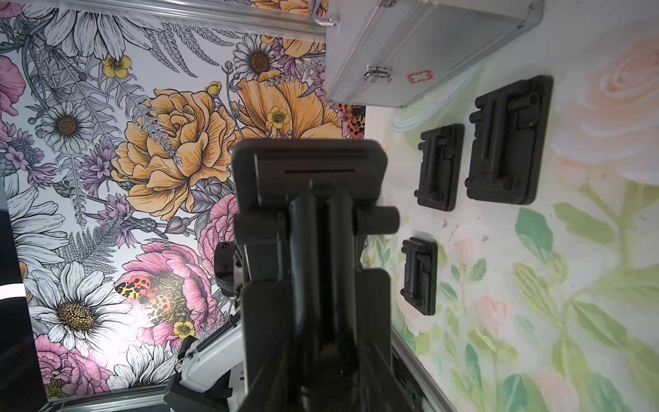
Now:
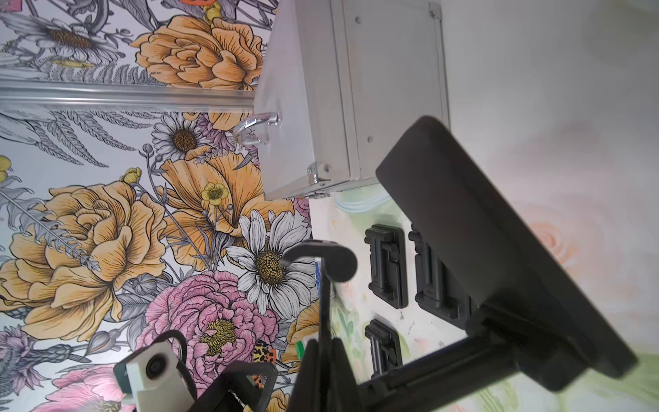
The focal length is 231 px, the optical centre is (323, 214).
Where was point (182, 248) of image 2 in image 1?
hidden
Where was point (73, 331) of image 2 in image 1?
[158, 211]
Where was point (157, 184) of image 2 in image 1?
[232, 99]
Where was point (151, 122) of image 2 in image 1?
[234, 41]
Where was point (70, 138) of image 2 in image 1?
[173, 47]
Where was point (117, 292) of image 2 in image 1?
[192, 187]
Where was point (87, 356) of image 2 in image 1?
[165, 234]
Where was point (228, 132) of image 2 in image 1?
[297, 59]
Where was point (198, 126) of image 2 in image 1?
[273, 50]
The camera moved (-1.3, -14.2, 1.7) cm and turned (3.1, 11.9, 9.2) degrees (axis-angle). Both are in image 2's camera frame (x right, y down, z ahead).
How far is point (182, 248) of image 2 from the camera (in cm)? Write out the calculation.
Same point in image 1: hidden, so can't triangulate
Estimated depth ≈ 60.4 cm
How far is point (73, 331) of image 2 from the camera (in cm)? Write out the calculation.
Same point in image 1: (158, 211)
Lens distortion: small, but non-square pixels can throw off triangulation
Estimated depth ≈ 52.7 cm
